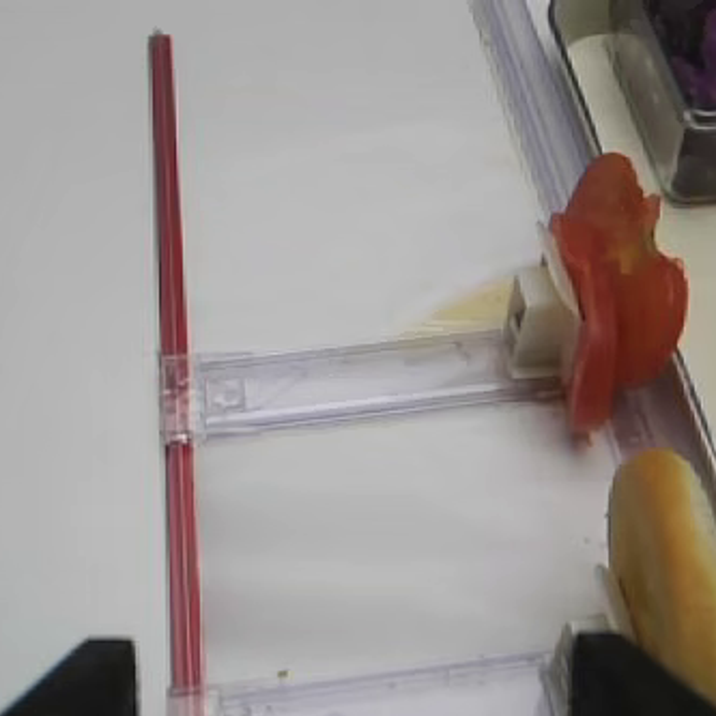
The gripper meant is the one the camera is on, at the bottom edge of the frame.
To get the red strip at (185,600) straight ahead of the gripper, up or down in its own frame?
down
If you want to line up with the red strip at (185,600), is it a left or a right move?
left
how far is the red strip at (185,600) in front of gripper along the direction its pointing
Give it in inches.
roughly 8.4 inches
